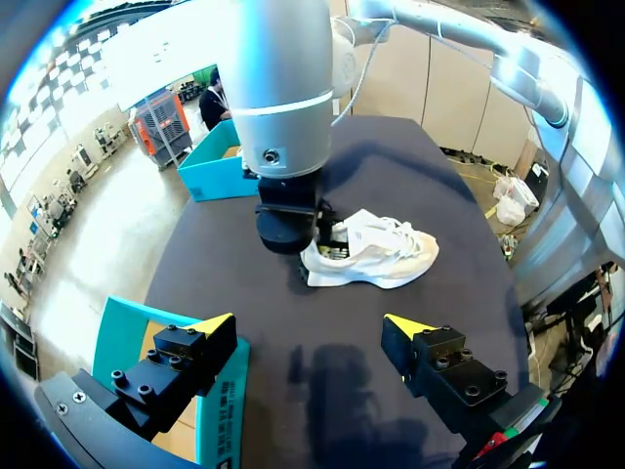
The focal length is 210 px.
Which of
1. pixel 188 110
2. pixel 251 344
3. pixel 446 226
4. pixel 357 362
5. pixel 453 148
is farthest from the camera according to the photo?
pixel 188 110

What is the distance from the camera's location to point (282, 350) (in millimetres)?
333

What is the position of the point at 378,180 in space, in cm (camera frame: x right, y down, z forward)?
(20.8, -18.1, 59.0)

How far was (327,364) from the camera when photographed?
1.019 feet

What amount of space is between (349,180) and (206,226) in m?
0.442

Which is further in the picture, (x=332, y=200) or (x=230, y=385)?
(x=332, y=200)

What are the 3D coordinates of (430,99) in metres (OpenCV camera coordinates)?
(1.286, -1.505, 1.555)

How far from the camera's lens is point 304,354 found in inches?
12.83

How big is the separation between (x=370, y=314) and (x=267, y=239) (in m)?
0.250

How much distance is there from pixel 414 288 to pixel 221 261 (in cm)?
43.9

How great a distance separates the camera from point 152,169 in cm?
273.3

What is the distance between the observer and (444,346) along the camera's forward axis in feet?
0.198

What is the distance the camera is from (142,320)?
0.341 metres

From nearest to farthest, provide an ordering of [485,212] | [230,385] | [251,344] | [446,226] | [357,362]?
[230,385] → [357,362] → [251,344] → [446,226] → [485,212]

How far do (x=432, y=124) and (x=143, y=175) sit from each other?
4509 millimetres

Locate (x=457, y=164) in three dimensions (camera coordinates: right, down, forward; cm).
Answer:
(178.3, -90.7, 191.7)

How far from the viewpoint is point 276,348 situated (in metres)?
0.336

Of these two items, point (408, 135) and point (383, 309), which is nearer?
point (383, 309)

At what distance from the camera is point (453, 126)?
1709mm

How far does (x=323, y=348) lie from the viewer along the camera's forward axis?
12.98 inches

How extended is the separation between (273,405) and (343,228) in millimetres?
350

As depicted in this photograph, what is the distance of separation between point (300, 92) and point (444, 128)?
256.0cm
